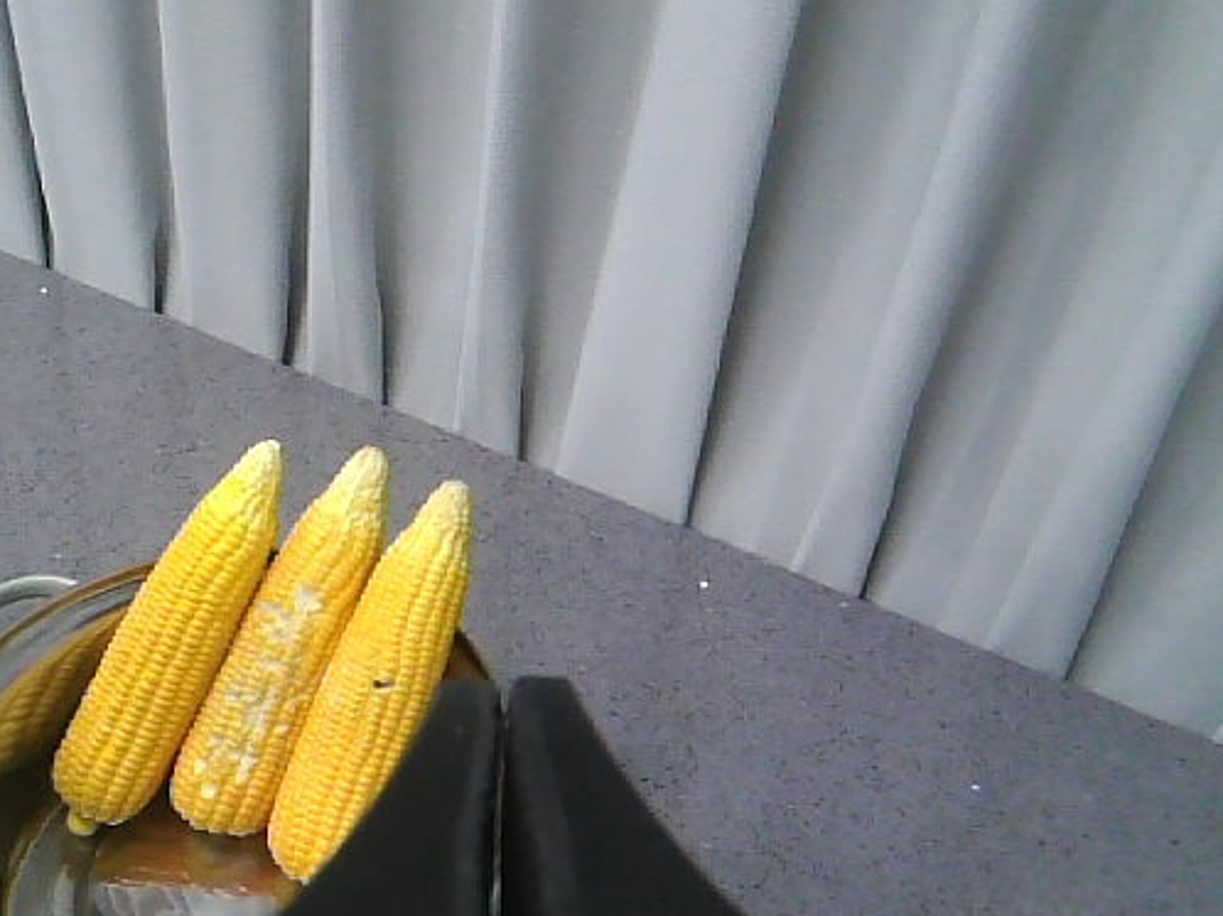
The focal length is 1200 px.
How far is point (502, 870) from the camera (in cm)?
9.9
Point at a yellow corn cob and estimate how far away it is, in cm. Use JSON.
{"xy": [232, 760], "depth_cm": 52.1}
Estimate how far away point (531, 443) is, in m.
0.869
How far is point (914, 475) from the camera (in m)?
0.733
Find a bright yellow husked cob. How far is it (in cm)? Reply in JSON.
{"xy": [391, 656], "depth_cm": 50.6}
